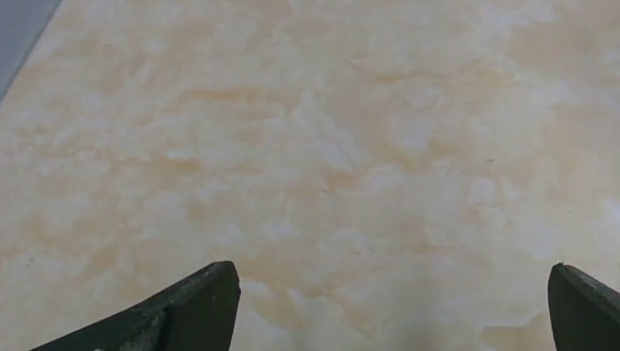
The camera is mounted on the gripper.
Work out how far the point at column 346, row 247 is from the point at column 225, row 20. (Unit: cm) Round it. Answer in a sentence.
The segment joining the point at column 346, row 247 and the point at column 225, row 20 has a length of 19 cm.
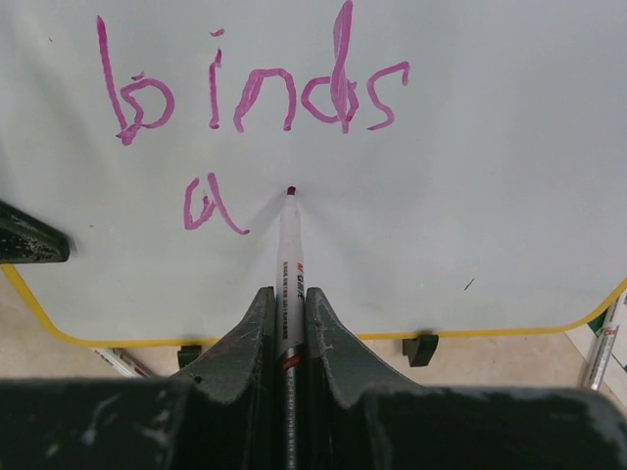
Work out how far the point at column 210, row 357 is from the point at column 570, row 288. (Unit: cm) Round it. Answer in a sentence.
The segment joining the point at column 210, row 357 and the point at column 570, row 288 has a length of 25 cm.
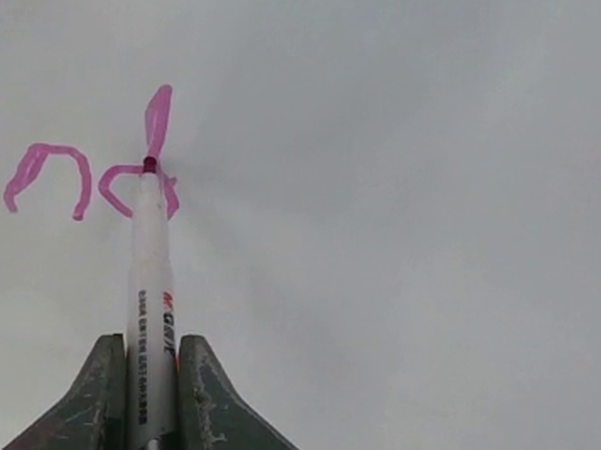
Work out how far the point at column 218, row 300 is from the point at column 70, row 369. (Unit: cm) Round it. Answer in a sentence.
The segment joining the point at column 218, row 300 and the point at column 70, row 369 has a length of 6 cm.
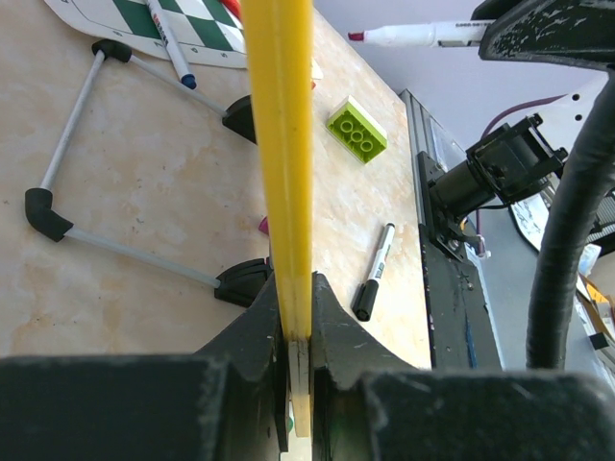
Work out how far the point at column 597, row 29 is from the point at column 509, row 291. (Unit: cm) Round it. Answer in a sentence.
The segment joining the point at column 597, row 29 and the point at column 509, row 291 has a length of 49 cm.
